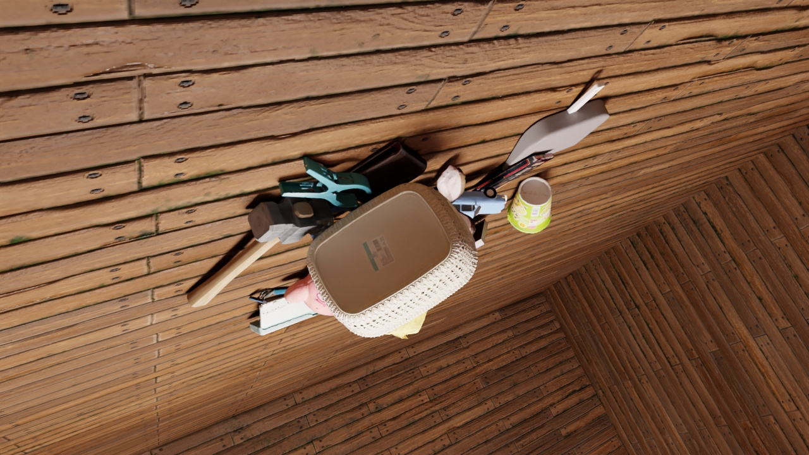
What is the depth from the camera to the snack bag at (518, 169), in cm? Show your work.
Edges: (479, 190), (549, 152)
Actual size across the line of sight ≈ 15.0 cm
Size in pixels = √((549 − 479)² + (190 − 152)²) = 80 px
Focal length ≈ 580 px
Depth = focal length × actual size ÷ size in pixels = 580 × 15.0 ÷ 80 = 108.8 cm
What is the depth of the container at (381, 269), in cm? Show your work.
Edges: (321, 299), (462, 215)
Actual size across the line of sight ≈ 23.9 cm
Size in pixels = √((462 − 321)² + (299 − 215)²) = 164 px
Depth = focal length × actual size ÷ size in pixels = 580 × 23.9 ÷ 164 = 84.5 cm
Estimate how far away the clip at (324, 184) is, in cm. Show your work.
Edges: (279, 183), (357, 198)
Actual size across the line of sight ≈ 10.5 cm
Size in pixels = √((357 − 279)² + (198 − 183)²) = 79 px
Depth = focal length × actual size ÷ size in pixels = 580 × 10.5 ÷ 79 = 77.1 cm
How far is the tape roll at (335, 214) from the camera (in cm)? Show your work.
Edges: (310, 237), (358, 202)
Actual size across the line of sight ≈ 9.4 cm
Size in pixels = √((358 − 310)² + (237 − 202)²) = 59 px
Depth = focal length × actual size ÷ size in pixels = 580 × 9.4 ÷ 59 = 92.4 cm
